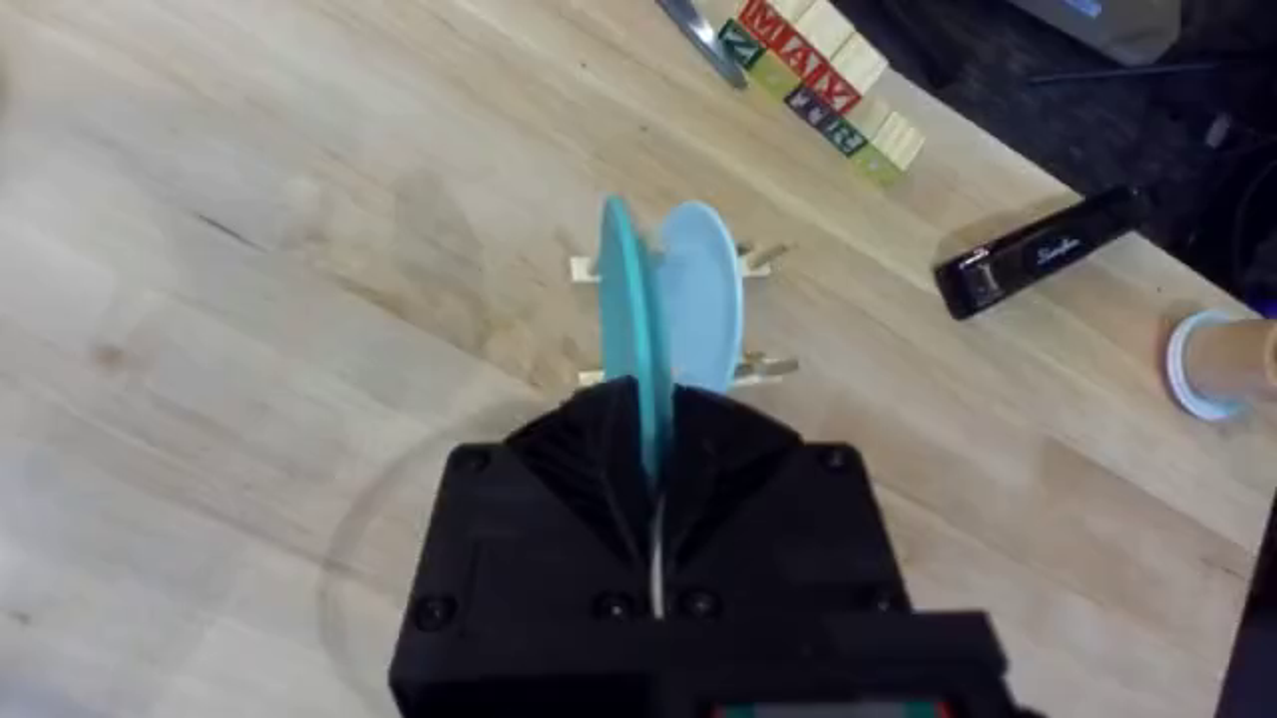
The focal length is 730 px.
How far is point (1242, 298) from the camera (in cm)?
159.6
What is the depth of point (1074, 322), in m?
0.537
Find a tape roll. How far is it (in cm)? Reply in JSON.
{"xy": [1218, 367], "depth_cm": 51.8}
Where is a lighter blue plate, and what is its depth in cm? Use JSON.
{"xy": [701, 296], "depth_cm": 36.4}
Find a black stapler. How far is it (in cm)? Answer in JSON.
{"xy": [1024, 254], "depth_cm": 45.4}
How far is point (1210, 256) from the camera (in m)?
1.637
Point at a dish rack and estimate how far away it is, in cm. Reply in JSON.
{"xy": [759, 367], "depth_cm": 43.7}
